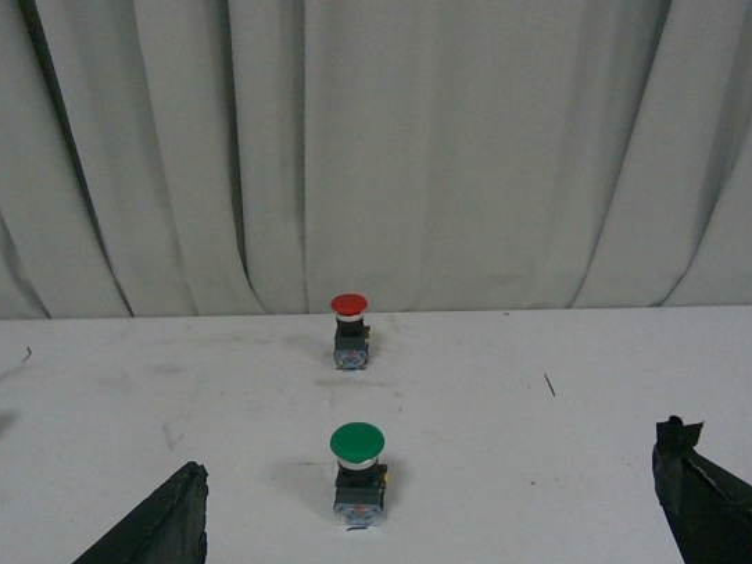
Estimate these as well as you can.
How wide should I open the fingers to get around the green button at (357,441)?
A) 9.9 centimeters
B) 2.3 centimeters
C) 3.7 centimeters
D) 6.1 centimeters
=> C) 3.7 centimeters
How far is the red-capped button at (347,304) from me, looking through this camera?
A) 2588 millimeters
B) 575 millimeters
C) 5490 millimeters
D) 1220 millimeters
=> B) 575 millimeters
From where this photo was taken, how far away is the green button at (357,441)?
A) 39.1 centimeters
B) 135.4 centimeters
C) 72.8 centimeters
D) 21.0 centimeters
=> A) 39.1 centimeters
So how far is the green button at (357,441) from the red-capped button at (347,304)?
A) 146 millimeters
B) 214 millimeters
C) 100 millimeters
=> B) 214 millimeters
